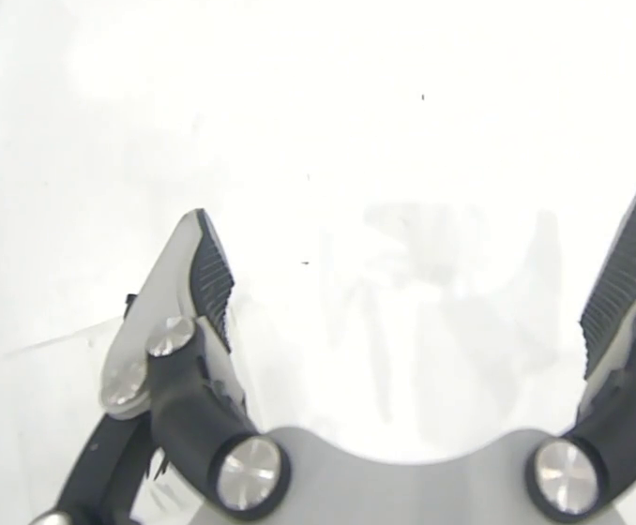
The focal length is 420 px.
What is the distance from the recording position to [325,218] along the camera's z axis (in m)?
0.24

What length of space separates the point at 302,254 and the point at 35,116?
0.20 meters

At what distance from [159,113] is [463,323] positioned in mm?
217

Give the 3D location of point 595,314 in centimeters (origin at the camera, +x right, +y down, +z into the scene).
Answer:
(6.3, 1.2, 8.8)

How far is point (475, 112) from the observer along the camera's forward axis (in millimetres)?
205

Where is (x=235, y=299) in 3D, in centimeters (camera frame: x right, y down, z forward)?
(-4.2, 1.7, 26.1)

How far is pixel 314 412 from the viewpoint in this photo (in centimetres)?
24.9

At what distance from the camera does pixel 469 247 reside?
0.21 meters

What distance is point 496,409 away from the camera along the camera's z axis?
0.707 feet

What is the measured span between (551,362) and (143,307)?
0.19 m

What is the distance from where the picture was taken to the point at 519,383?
21.0 centimetres

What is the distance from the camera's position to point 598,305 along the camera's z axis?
87mm

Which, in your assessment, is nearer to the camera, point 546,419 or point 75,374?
point 546,419

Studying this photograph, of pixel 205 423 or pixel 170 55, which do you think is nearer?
pixel 205 423

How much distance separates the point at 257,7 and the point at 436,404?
24.9cm

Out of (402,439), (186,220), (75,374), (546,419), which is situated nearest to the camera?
(186,220)

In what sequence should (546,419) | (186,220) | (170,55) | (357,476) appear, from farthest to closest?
1. (170,55)
2. (546,419)
3. (186,220)
4. (357,476)

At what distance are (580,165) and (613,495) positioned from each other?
180 millimetres

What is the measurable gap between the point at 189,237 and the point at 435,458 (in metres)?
0.18

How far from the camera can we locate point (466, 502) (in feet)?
0.20

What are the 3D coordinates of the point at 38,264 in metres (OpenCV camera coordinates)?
(-0.161, -0.005, 0.303)

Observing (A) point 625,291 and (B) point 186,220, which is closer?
(A) point 625,291

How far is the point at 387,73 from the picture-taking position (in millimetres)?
219
